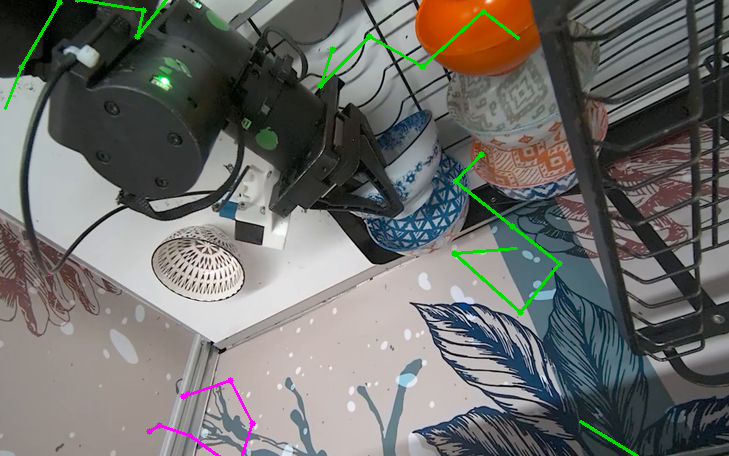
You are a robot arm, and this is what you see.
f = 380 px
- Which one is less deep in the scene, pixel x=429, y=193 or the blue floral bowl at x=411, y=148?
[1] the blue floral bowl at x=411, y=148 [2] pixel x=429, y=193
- 1
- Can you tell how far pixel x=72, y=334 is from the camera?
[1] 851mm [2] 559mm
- 2
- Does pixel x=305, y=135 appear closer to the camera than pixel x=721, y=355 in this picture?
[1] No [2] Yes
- 2
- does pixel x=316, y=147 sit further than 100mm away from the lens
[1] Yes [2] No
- 1
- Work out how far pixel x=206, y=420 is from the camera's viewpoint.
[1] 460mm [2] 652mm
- 2
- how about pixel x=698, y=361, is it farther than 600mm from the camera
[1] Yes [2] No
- 2
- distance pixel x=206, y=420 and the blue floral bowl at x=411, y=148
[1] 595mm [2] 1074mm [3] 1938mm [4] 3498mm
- 1
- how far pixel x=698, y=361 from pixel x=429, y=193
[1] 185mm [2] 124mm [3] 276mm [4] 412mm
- 3
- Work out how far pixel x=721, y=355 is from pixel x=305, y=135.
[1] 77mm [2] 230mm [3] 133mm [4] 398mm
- 4
